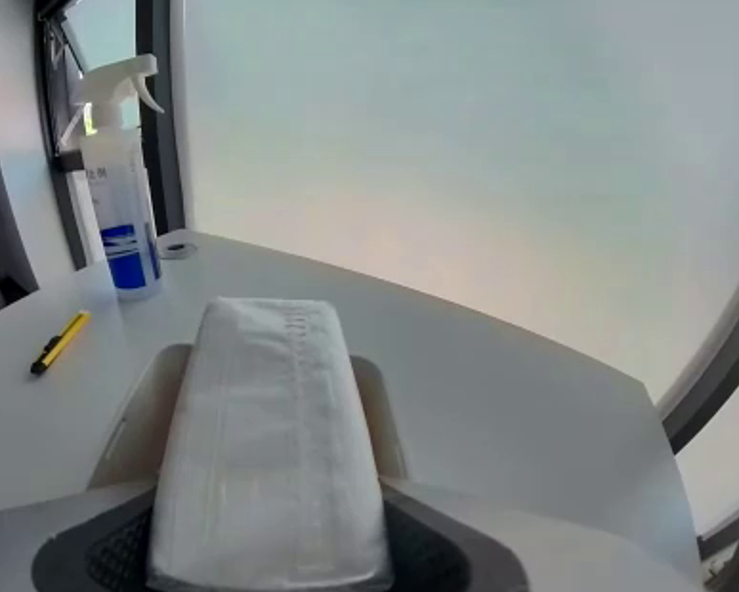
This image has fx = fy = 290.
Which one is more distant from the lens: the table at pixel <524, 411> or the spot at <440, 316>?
the spot at <440, 316>

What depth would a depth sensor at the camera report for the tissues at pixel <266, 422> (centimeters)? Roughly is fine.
8 centimetres

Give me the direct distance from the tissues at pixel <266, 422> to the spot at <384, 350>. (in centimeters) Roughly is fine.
20 centimetres

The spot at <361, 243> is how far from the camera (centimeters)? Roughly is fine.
76 centimetres

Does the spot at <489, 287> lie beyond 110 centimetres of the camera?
no

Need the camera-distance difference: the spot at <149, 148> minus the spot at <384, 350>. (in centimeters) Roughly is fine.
42 centimetres

